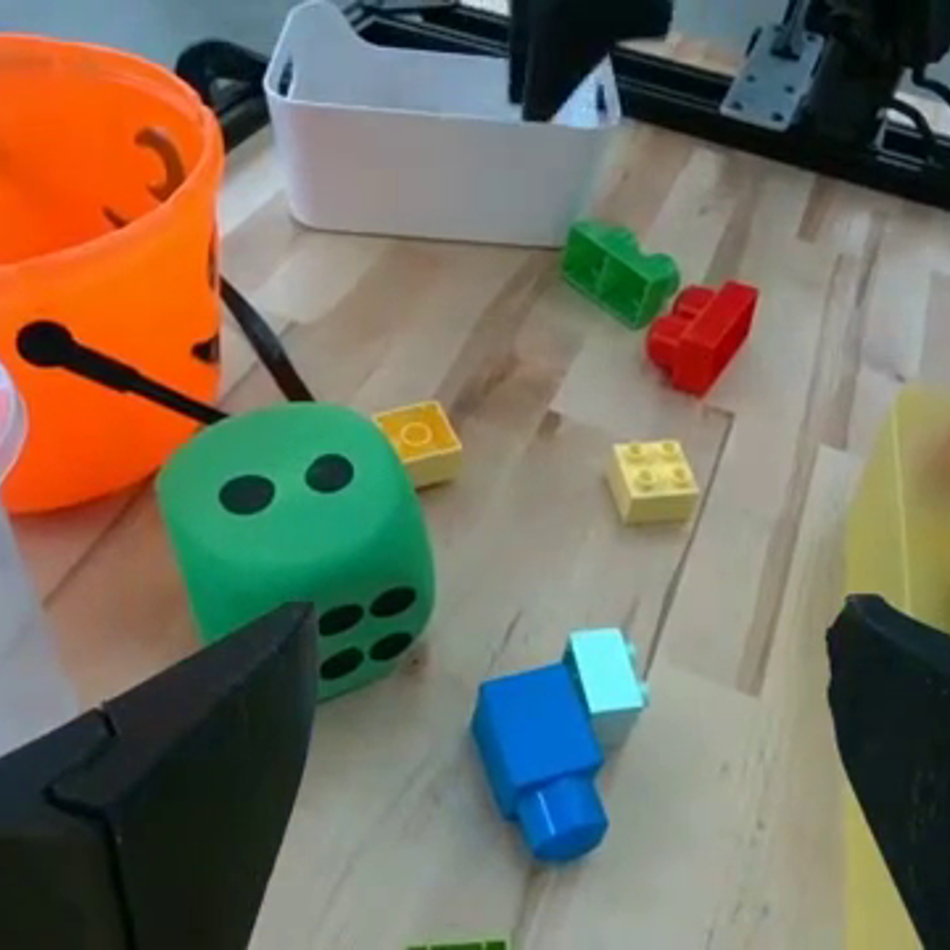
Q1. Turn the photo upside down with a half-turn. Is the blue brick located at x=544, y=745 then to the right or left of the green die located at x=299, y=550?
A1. left

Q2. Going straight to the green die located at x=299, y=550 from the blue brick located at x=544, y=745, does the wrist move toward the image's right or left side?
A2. left

